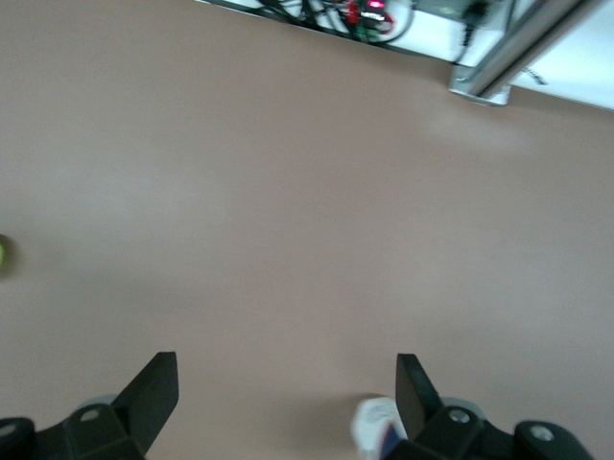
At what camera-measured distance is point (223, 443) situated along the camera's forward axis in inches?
19.89

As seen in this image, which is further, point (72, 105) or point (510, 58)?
point (72, 105)

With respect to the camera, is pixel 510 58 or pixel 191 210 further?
pixel 191 210

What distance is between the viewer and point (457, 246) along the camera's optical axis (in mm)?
524

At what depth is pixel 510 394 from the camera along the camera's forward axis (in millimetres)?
513

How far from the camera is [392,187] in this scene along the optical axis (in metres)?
0.53

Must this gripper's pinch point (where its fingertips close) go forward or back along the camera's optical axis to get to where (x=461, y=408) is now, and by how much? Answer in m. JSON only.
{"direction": "back", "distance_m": 0.057}

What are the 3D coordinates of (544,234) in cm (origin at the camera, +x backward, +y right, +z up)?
(-52.7, 33.5, 0.0)

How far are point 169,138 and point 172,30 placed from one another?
16.2 cm

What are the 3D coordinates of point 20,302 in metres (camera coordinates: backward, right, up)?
(-0.514, -0.404, -0.095)

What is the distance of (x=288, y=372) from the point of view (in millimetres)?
512

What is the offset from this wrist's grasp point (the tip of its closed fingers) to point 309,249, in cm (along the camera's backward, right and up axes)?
(-35.7, 0.9, 4.1)

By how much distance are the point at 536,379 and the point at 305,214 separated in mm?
397

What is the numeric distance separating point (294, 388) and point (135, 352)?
225 millimetres

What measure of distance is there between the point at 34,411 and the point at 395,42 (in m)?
0.73

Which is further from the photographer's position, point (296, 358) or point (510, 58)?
point (296, 358)

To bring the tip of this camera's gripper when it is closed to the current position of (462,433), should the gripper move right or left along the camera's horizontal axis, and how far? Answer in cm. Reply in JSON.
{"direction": "right", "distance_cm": 5.1}

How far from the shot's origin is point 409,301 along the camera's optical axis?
519mm

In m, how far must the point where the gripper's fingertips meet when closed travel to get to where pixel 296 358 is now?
0.37

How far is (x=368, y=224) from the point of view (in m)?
0.52

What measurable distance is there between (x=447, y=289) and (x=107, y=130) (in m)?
0.53

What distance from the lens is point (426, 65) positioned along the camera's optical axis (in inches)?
21.20

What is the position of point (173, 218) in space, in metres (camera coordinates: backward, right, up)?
(-0.523, -0.193, 0.023)

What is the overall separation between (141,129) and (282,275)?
11.44 inches

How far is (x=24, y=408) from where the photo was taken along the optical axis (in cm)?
50.7
